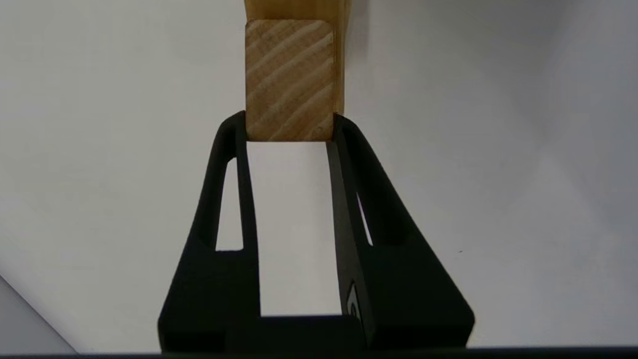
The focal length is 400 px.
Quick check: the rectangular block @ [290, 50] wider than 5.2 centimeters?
no
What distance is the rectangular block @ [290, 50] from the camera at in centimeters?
10.3 centimeters
